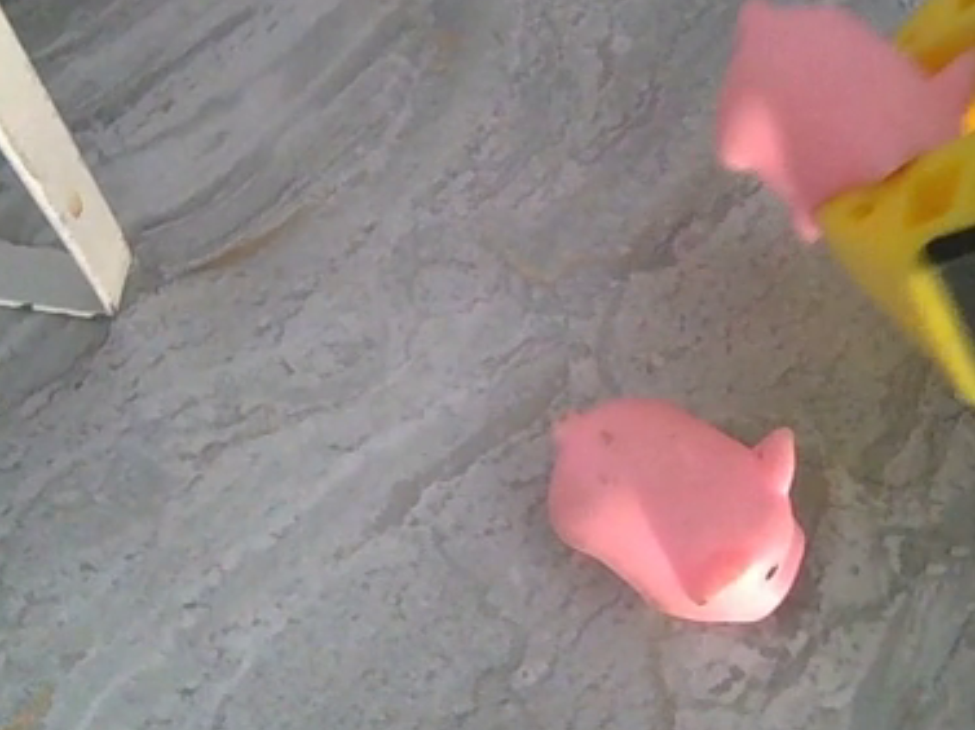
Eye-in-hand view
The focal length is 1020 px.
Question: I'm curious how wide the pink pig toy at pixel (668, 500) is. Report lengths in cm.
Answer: 4.3 centimeters.

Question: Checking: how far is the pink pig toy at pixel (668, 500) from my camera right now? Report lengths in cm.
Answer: 16.2 centimeters.

